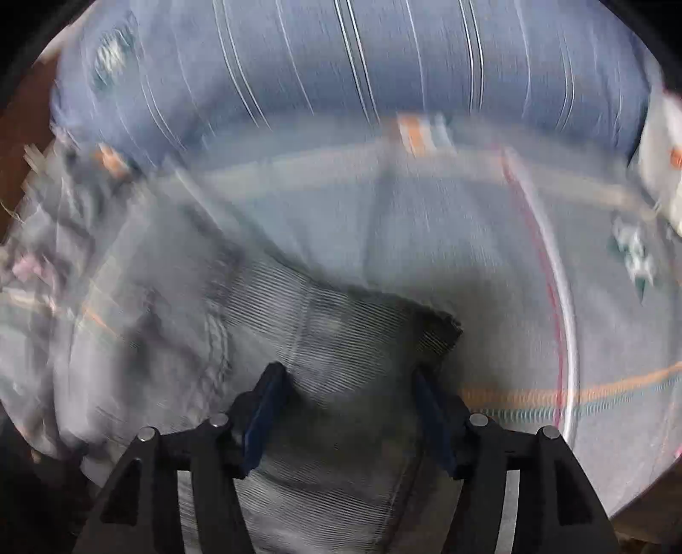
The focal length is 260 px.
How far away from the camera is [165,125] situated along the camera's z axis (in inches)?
11.14

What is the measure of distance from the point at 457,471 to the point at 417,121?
1.036 ft

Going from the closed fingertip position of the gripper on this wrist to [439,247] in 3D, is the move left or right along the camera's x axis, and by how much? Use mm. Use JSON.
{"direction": "right", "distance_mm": 60}

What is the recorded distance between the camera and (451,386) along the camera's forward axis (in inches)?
5.06

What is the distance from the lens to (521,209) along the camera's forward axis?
0.163 meters

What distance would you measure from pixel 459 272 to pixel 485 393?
75 millimetres

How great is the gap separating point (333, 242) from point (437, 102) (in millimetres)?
280

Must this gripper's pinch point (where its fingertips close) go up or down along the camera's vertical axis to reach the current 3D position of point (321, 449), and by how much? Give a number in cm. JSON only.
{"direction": "down", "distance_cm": 4.5}

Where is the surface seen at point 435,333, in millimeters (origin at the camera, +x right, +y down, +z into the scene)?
(51, 20, 143)

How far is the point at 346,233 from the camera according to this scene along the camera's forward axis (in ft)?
0.577

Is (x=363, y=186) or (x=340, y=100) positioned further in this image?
(x=340, y=100)

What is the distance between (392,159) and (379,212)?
0.069 meters

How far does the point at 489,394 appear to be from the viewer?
0.121 metres

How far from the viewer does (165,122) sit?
0.279 m

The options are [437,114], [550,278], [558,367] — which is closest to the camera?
[558,367]

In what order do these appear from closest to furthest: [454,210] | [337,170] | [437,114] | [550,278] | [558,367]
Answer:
1. [558,367]
2. [550,278]
3. [454,210]
4. [337,170]
5. [437,114]

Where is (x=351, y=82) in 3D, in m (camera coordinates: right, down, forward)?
(0.008, -0.282, 0.258)

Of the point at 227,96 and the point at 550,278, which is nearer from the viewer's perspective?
the point at 550,278

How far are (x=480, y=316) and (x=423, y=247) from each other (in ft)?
0.187

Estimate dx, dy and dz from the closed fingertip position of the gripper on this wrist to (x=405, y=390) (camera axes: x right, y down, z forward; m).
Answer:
(0.031, 0.014, 0.004)

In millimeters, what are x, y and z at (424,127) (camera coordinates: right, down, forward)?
(86, -185, 232)

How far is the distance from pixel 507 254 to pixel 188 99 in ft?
1.476

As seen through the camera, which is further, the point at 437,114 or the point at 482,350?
the point at 437,114

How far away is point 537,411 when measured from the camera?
109 millimetres

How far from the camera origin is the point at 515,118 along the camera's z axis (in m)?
0.248

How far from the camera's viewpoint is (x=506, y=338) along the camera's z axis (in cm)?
13.1

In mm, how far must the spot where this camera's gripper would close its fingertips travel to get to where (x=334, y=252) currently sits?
79
